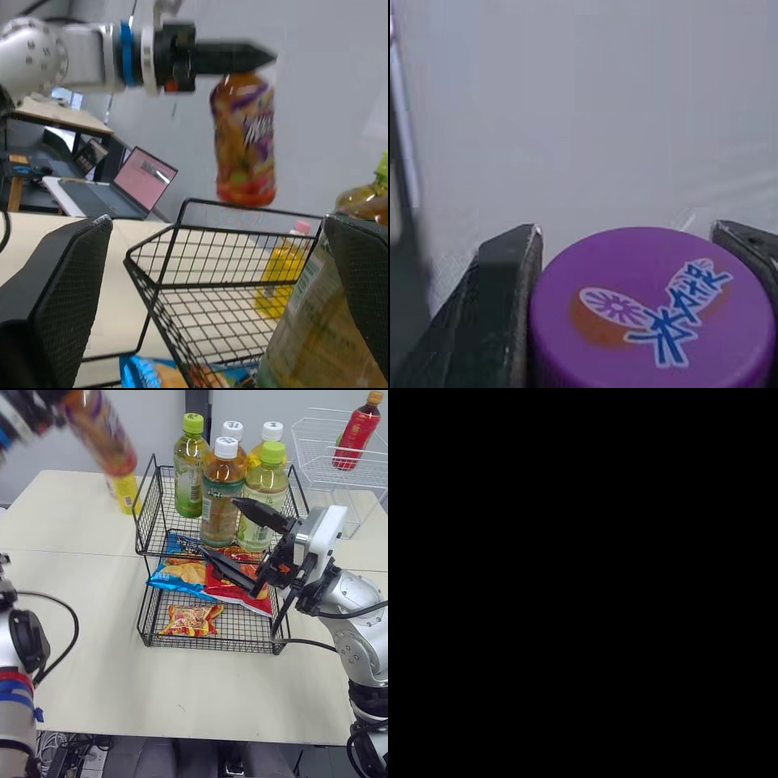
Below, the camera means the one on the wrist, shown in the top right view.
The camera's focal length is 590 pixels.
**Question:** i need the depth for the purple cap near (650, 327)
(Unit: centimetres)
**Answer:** about 6.9 cm

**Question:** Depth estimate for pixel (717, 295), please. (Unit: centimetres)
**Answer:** about 7.3 cm

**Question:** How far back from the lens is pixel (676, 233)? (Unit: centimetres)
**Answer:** about 8.6 cm

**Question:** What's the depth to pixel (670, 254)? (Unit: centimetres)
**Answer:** about 8.2 cm

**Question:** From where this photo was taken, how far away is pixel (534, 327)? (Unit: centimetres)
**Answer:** about 7.1 cm

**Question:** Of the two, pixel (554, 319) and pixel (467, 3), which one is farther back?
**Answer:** pixel (467, 3)

